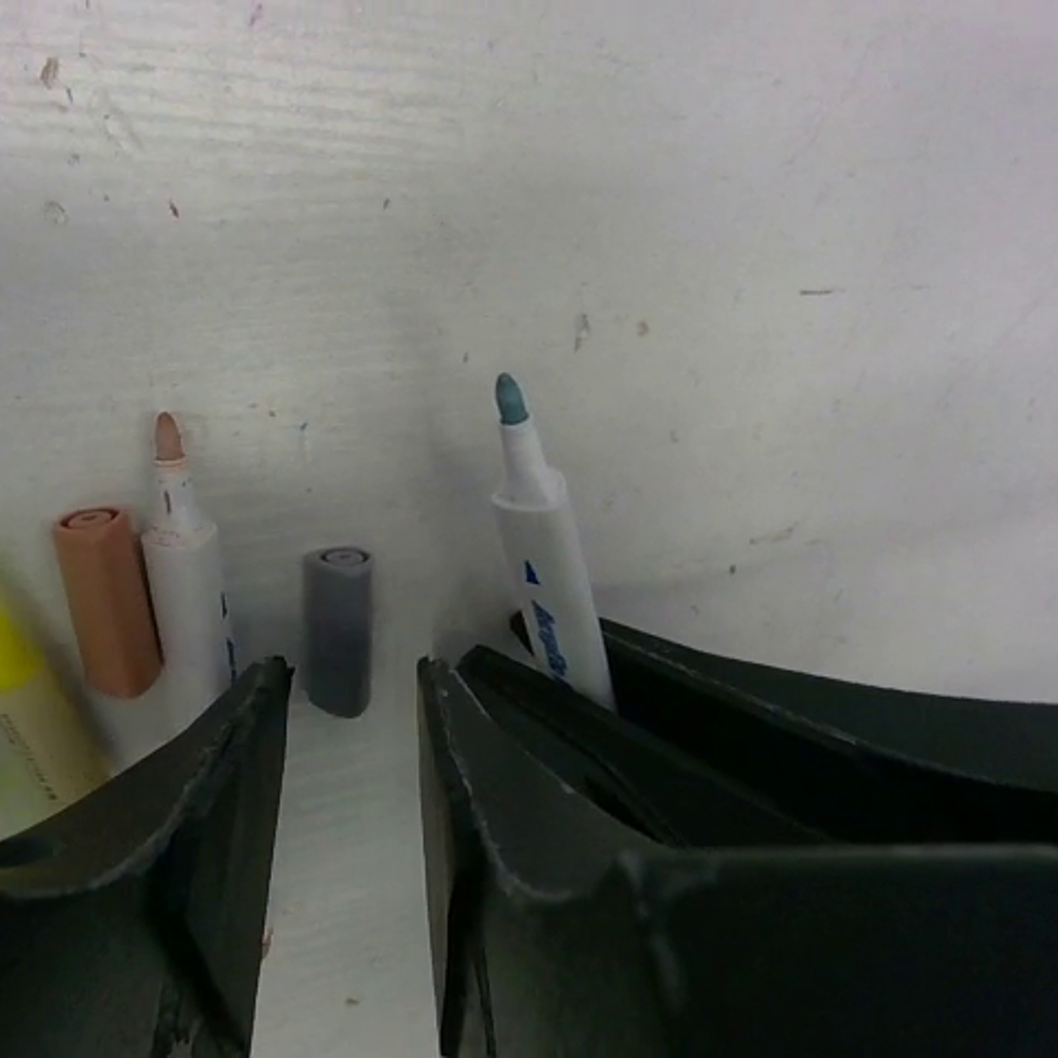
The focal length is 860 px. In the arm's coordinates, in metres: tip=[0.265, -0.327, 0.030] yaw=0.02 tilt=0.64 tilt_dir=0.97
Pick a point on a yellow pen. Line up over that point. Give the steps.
Yellow pen: at (40, 721)
Spot straight below the gripper: (332, 639)
Gap right in the image ~ -0.052 m
Gap up in the image ~ -0.004 m
Image right, in the arm's axes = (cos(yaw), sin(yaw)) = (cos(0.02), sin(0.02)) = (1.000, 0.020)
Image up, in the arm's axes = (-sin(yaw), cos(yaw)) = (-0.020, 1.000)
Move = gap right * image right + gap up * image up = -0.052 * (1.000, 0.020) + (-0.004) * (-0.020, 1.000) = (-0.052, -0.005) m
Target = tip + move = (0.265, -0.327) + (-0.052, -0.005) = (0.213, -0.332) m
Distance to move = sqrt((-0.052)**2 + (-0.005)**2) = 0.052 m
Lined up already (within 0.02 m)? 0.052 >= 0.02, so no
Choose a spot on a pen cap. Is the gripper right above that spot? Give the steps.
Pen cap: at (95, 541)
Spot straight below the gripper: (332, 639)
Gap right in the image ~ -0.040 m
Gap up in the image ~ 0.027 m
Image right, in the arm's axes = (cos(yaw), sin(yaw)) = (cos(0.02), sin(0.02)) = (1.000, 0.020)
Image up, in the arm's axes = (-sin(yaw), cos(yaw)) = (-0.020, 1.000)
Move = gap right * image right + gap up * image up = -0.040 * (1.000, 0.020) + 0.027 * (-0.020, 1.000) = (-0.041, 0.026) m
Target = tip + move = (0.265, -0.327) + (-0.041, 0.026) = (0.224, -0.301) m
Distance to move = sqrt((-0.041)**2 + 0.026**2) = 0.049 m
Lined up (within 0.02 m)? 0.049 >= 0.02, so no
